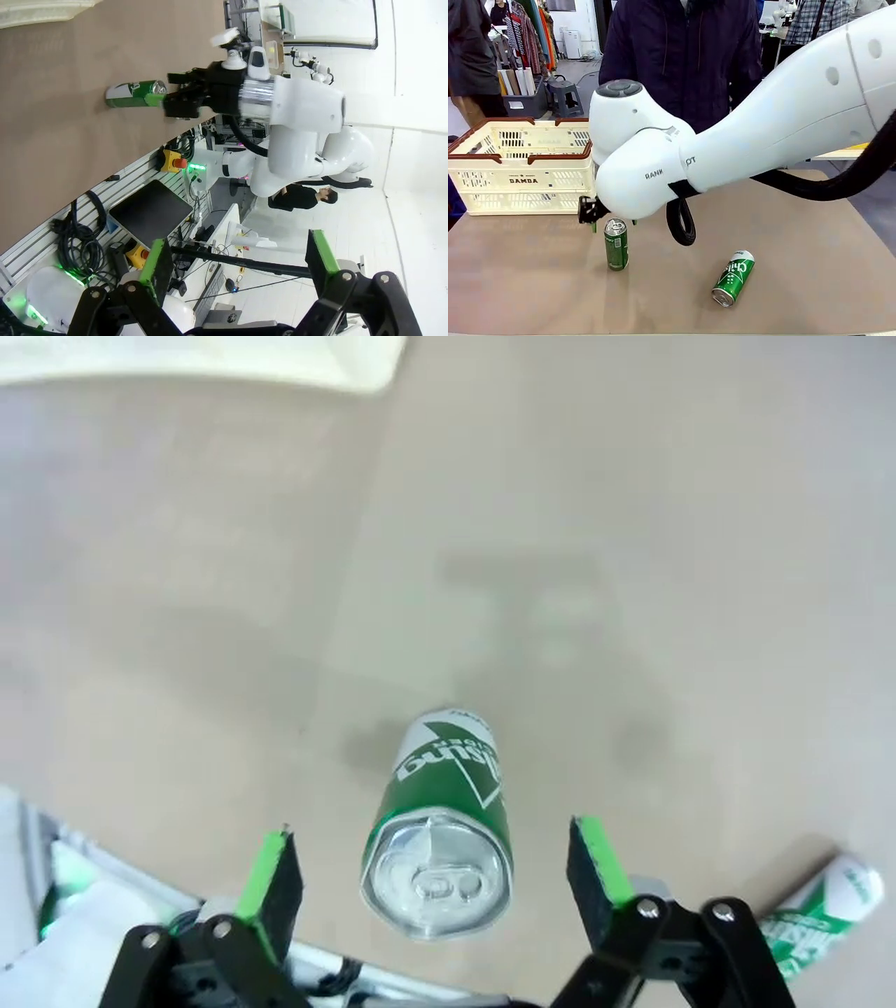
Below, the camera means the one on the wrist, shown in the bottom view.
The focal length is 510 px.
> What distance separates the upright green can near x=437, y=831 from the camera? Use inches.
About 5.8 in.
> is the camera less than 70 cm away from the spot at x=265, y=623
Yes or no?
yes
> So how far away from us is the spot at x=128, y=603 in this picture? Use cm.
Somewhere near 27.9 cm.
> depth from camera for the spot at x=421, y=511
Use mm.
Its depth is about 261 mm.
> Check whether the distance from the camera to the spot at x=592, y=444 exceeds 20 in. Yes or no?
no
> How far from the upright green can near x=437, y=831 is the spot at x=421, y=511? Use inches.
Roughly 7.0 in in a straight line.
